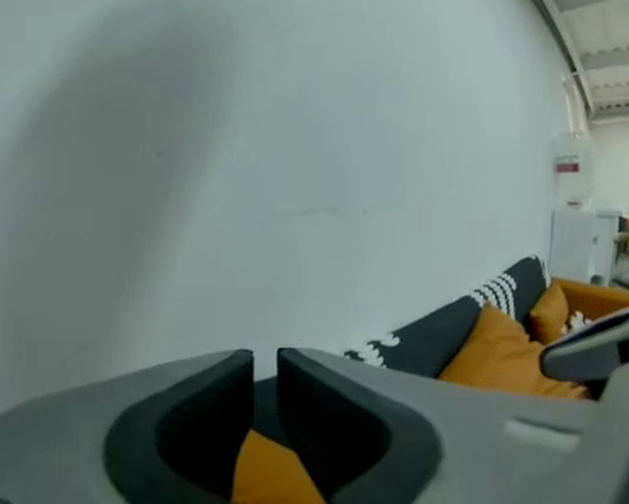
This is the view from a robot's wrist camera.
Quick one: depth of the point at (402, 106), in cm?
Roughly 49.1 cm.
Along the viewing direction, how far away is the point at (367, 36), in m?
That's 0.417 m.
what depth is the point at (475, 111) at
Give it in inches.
Somewhere near 26.2 in.
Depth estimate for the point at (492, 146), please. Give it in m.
It's about 0.746 m away.
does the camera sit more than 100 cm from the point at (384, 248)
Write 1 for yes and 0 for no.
0
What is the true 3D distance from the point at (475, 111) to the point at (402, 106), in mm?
~369 mm
